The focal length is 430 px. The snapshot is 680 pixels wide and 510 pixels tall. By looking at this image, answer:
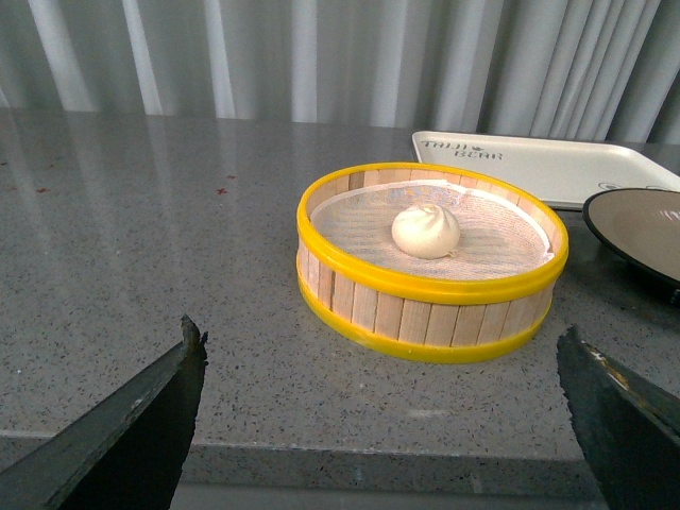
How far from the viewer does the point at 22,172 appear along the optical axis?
54.5cm

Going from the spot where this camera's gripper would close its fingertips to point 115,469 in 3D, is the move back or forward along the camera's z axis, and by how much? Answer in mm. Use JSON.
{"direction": "back", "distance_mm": 36}

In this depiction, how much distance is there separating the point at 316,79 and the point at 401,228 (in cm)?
49.4

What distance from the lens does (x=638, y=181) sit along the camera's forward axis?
2.087 ft

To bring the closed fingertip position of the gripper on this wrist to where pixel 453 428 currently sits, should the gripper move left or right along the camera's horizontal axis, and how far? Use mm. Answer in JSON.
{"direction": "right", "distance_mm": 59}

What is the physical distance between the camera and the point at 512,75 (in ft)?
2.416

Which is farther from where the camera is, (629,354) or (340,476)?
(629,354)

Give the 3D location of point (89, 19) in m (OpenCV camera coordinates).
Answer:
(-0.430, -0.417, 0.724)

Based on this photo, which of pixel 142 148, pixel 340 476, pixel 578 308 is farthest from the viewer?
pixel 142 148

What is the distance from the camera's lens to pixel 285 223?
0.455m

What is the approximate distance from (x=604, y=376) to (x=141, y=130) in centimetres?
78.7

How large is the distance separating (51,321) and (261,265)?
167 mm

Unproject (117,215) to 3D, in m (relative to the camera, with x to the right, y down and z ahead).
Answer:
(-0.240, -0.050, 0.456)

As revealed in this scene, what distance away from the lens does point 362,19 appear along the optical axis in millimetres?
713

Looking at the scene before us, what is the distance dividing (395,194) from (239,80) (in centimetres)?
46.1

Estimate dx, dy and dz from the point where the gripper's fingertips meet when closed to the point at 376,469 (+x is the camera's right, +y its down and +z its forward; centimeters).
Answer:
(1.2, 9.7, 14.0)

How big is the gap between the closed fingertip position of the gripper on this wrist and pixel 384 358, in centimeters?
20.1

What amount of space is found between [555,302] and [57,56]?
868 mm

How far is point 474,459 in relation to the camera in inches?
9.36

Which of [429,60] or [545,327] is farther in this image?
[429,60]

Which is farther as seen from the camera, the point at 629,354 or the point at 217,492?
the point at 629,354

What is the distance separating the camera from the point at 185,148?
2.134 ft

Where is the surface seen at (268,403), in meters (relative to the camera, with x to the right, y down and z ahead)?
(-0.044, 0.088, 0.262)

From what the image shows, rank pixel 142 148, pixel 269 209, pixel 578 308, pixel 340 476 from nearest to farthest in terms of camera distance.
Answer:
pixel 340 476 → pixel 578 308 → pixel 269 209 → pixel 142 148

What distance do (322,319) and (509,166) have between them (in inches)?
18.94

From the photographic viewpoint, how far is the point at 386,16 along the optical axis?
69.8 cm

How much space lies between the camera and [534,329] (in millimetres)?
316
